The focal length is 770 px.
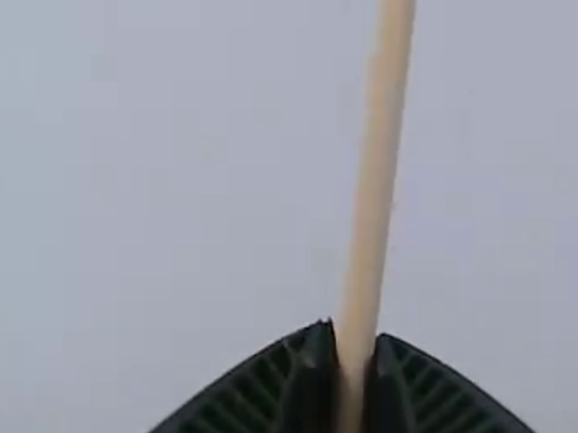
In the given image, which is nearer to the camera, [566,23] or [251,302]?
[566,23]

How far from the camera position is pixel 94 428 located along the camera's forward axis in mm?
407

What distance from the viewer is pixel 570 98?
0.863ft

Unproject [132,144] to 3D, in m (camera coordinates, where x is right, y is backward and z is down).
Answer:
(-0.065, -0.333, -0.030)

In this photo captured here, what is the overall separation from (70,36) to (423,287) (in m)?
0.175

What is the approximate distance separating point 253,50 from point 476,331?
0.143 meters

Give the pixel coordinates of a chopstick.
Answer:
(377, 108)

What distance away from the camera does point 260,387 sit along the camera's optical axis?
107 millimetres

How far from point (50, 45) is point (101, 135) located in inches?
1.63

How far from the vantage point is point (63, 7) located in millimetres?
321

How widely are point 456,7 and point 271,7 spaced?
69 mm

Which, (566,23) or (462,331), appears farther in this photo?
(462,331)

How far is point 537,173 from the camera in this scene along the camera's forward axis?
27.8 cm

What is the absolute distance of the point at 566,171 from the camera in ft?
0.899

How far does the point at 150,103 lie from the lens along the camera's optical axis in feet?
1.056

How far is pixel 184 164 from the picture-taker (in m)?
0.328

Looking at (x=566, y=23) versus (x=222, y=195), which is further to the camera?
(x=222, y=195)

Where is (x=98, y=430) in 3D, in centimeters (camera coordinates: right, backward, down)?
(-9.4, -40.8, 10.6)
